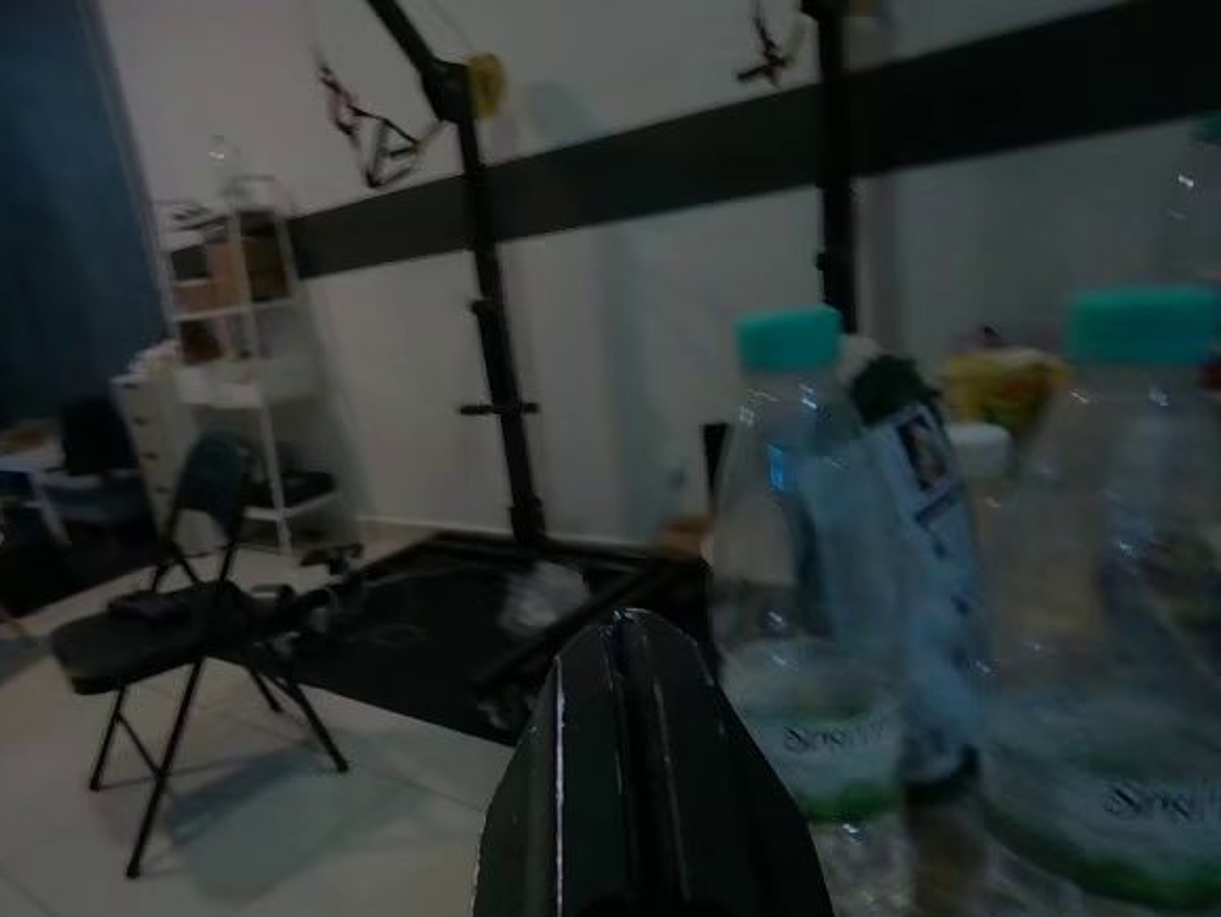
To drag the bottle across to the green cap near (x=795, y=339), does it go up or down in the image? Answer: up
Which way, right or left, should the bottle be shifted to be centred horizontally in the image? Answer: left
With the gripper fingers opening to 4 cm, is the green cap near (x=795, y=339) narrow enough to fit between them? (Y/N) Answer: Y
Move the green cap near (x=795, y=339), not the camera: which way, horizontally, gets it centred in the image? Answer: left
